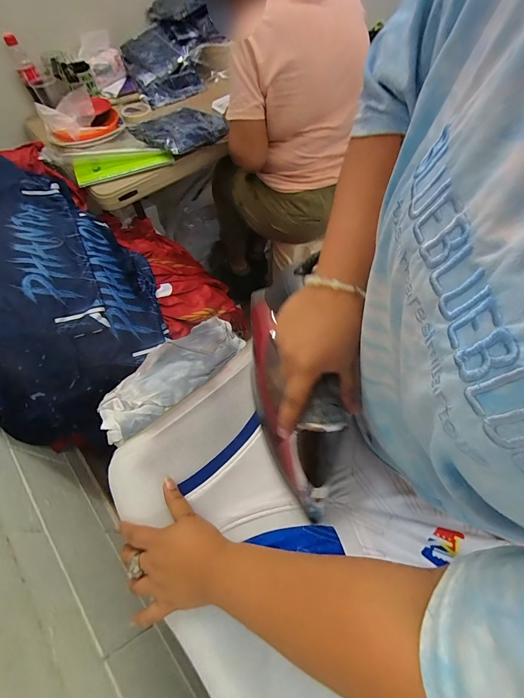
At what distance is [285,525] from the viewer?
0.38 metres

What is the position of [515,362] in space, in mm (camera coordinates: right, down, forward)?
(98, 5, 122)

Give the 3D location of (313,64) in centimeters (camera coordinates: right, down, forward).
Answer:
(11.0, -61.1, 67.8)

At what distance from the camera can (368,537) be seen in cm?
35.9

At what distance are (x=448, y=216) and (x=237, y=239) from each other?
1.25 meters

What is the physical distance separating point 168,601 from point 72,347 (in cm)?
46.6

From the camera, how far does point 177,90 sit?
1052 millimetres

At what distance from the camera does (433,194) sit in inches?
6.49

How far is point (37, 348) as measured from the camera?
0.58 metres

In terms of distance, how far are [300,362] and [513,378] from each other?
18.5 centimetres

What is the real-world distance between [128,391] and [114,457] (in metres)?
0.12

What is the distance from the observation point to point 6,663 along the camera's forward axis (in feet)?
1.07

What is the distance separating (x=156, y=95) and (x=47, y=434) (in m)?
1.11

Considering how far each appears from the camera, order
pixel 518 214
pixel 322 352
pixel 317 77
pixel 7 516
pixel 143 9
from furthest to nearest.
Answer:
pixel 143 9
pixel 317 77
pixel 7 516
pixel 322 352
pixel 518 214

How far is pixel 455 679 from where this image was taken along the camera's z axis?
14.9cm

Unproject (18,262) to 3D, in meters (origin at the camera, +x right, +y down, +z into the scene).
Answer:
(-0.471, -0.168, 0.611)

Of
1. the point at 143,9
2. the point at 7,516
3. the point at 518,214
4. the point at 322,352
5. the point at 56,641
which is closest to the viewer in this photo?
the point at 518,214

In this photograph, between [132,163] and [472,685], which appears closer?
[472,685]

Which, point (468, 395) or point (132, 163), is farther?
point (132, 163)

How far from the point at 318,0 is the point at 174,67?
598 mm

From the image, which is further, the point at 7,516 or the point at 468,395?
the point at 7,516

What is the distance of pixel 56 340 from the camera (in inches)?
23.35

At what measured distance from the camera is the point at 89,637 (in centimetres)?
45.7
